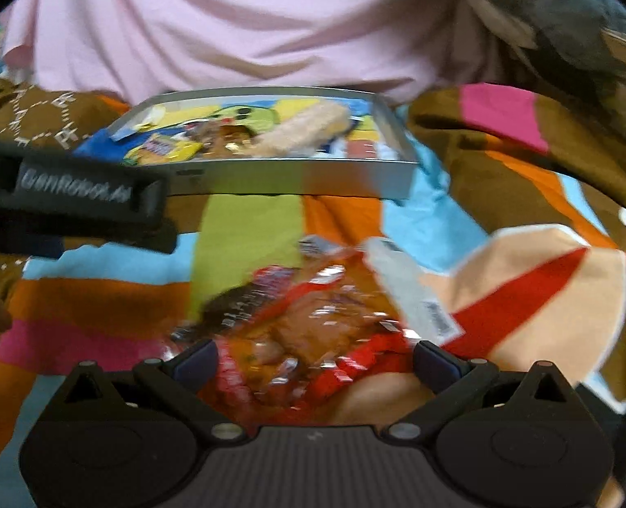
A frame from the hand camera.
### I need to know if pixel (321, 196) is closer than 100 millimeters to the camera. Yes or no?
no

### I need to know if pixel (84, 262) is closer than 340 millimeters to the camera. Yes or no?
yes

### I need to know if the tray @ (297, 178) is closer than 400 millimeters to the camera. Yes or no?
yes

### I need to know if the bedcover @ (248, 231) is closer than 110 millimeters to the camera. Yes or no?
no

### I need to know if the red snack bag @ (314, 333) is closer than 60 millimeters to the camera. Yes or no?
no

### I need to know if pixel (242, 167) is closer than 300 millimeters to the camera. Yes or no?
yes

